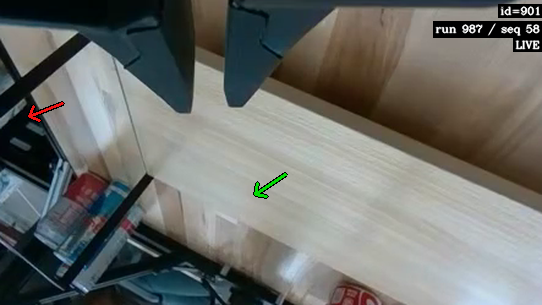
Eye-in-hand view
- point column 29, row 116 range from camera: 33 inches.
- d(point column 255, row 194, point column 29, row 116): 28 inches.
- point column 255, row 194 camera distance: 14 inches.
